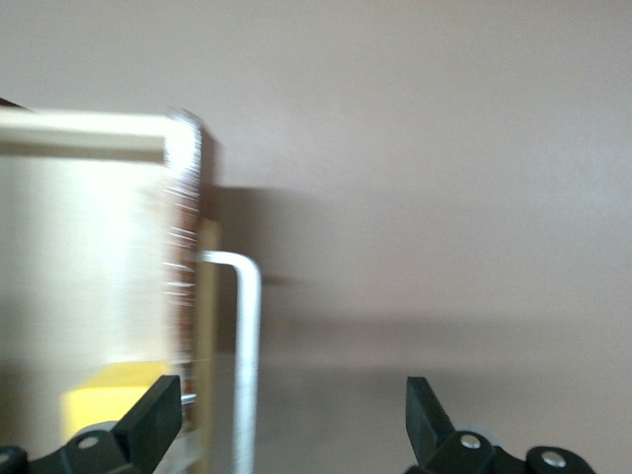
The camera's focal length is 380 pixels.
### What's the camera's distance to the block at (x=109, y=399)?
Close to 232 mm.

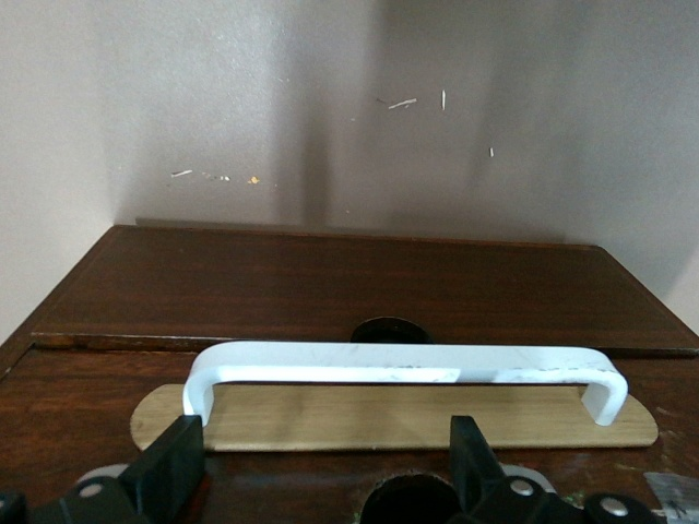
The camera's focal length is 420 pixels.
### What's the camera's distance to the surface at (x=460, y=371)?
Close to 147 mm.

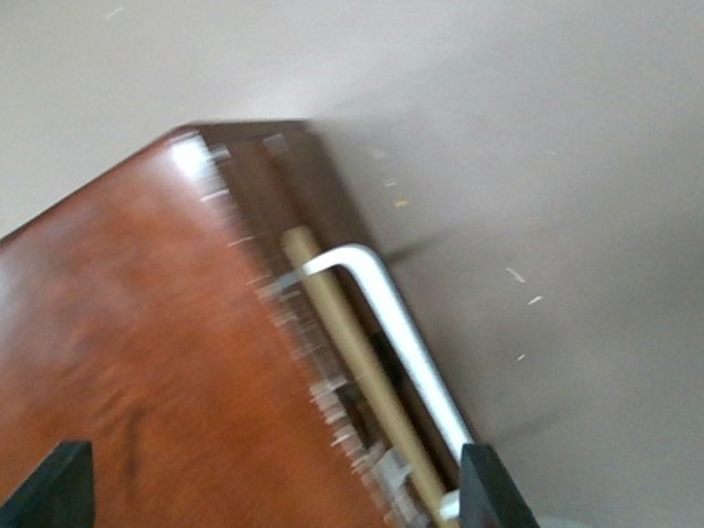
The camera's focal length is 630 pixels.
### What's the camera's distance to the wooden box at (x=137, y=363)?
Close to 323 mm.

